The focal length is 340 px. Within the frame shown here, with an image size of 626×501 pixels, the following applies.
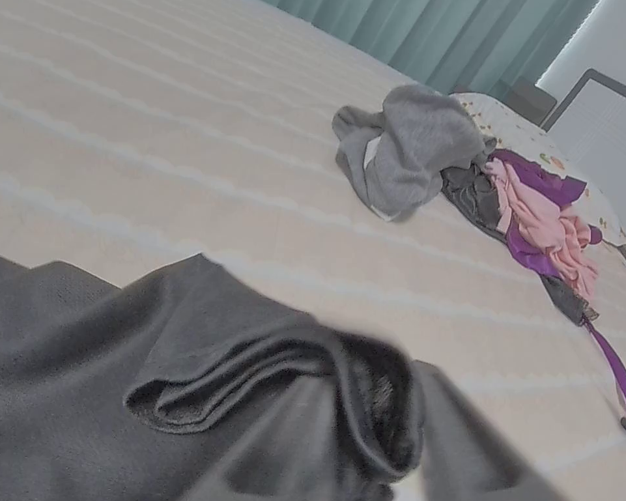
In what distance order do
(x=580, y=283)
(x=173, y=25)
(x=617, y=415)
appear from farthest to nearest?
(x=173, y=25) > (x=580, y=283) > (x=617, y=415)

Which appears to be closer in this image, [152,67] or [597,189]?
[152,67]

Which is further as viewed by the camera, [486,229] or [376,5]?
[376,5]

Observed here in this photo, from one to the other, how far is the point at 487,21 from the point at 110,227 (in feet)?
5.478

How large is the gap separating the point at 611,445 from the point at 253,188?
44.3 cm

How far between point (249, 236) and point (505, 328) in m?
0.269

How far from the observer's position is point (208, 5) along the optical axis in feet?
2.130

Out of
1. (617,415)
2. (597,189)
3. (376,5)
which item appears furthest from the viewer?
(376,5)

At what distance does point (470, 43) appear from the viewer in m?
1.270

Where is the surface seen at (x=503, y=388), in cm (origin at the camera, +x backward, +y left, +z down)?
(-25.8, -15.8, 12.6)

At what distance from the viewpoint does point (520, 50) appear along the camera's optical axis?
48.68 inches

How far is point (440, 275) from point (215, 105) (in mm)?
313

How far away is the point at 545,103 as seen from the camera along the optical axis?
3.868 feet

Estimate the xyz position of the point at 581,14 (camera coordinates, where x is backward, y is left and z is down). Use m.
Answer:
(-1.017, -1.232, -1.088)

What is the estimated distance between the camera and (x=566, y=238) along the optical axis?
1.429 ft

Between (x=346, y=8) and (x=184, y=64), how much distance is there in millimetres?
1174

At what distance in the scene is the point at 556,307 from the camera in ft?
1.276

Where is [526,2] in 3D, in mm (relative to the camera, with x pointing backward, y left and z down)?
(-1065, -935, -1107)

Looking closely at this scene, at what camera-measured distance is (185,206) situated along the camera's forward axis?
0.254m

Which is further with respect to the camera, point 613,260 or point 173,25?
point 613,260

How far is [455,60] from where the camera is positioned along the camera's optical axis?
1.346 m

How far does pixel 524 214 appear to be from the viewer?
0.437m

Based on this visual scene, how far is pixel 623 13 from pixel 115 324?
1.820m
